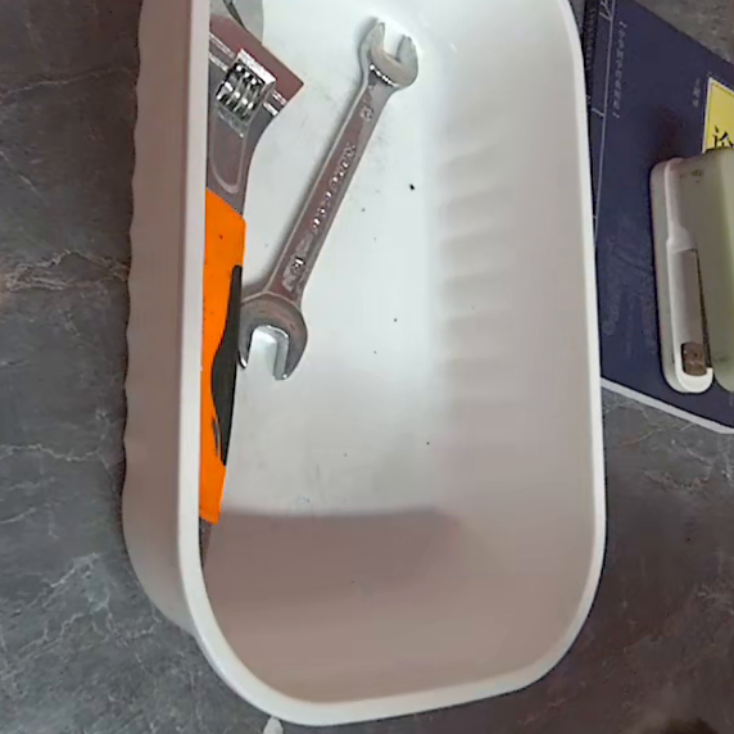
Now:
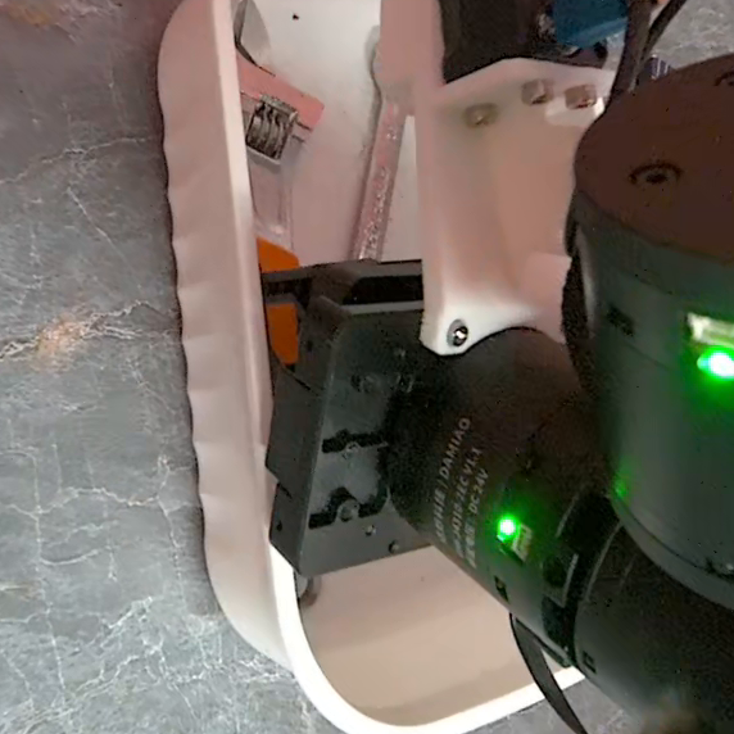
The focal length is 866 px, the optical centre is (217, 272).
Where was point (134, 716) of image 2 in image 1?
[81, 675]
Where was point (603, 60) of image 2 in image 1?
moved
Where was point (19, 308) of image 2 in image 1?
out of view
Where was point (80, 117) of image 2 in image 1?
out of view
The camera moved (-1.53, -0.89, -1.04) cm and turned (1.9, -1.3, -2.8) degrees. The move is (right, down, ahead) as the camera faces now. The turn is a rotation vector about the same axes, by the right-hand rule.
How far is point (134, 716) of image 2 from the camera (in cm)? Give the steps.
Match in image 1: (81, 675)
Lens distortion: small, but non-square pixels can throw off triangulation
Depth ≈ 27.4 cm
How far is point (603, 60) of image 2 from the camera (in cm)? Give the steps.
Match in image 1: it moved, so can't triangulate
Depth ≈ 21.4 cm
